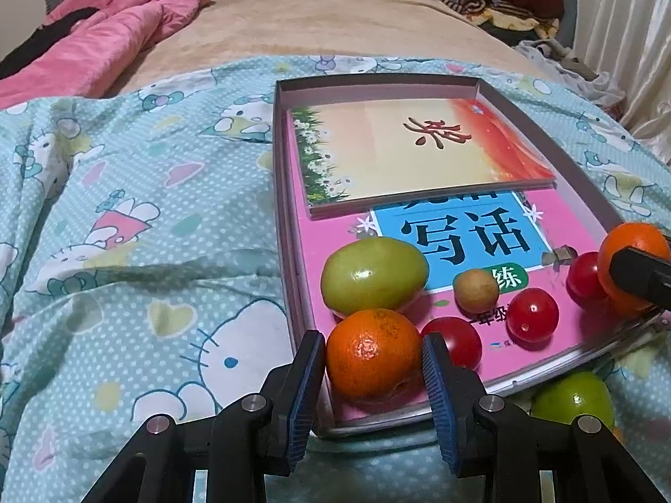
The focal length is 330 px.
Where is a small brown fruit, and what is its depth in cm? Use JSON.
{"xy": [476, 287], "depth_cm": 16.0}
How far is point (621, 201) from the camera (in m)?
0.246
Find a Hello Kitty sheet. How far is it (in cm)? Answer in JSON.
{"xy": [118, 263], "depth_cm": 14.9}
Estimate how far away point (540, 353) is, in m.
0.157
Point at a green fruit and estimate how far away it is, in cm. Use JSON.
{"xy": [372, 272], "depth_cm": 14.0}
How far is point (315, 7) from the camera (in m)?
0.689
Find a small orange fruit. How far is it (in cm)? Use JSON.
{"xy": [375, 347], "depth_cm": 11.1}
